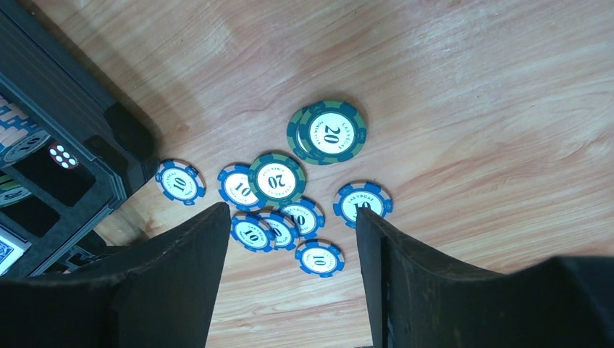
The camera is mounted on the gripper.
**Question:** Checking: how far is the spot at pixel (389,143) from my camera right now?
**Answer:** ~18.6 centimetres

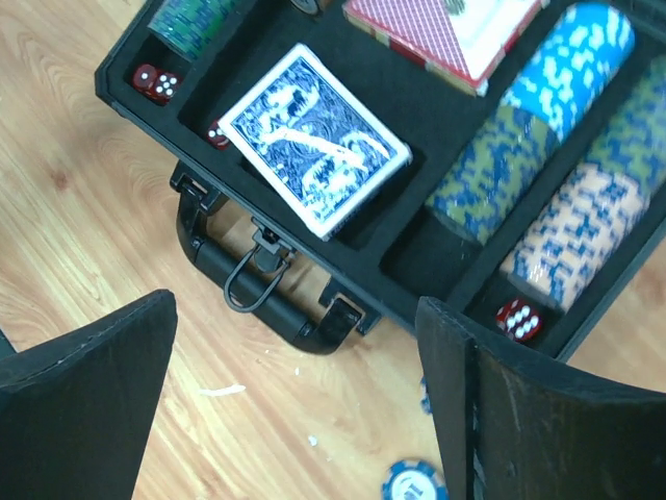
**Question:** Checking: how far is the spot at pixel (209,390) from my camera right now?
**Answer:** ~31.2 centimetres

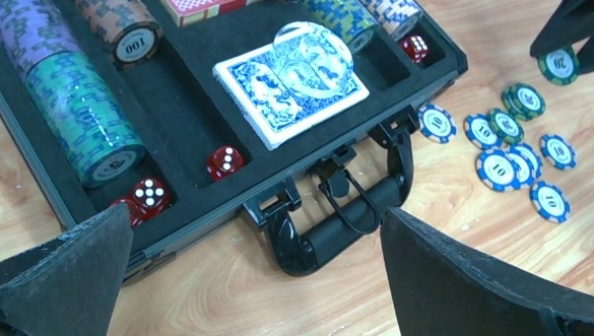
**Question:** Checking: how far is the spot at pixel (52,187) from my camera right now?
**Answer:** ~21.5 centimetres

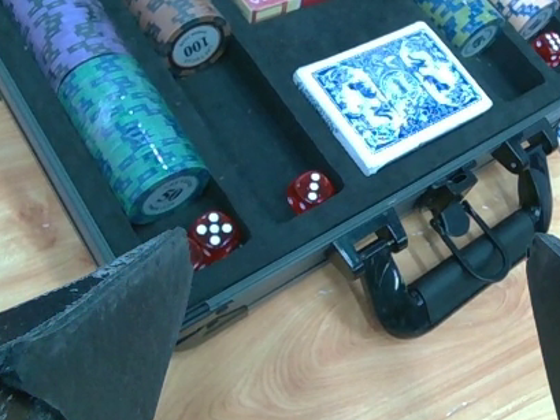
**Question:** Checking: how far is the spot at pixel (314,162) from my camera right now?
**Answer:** ~29.2 centimetres

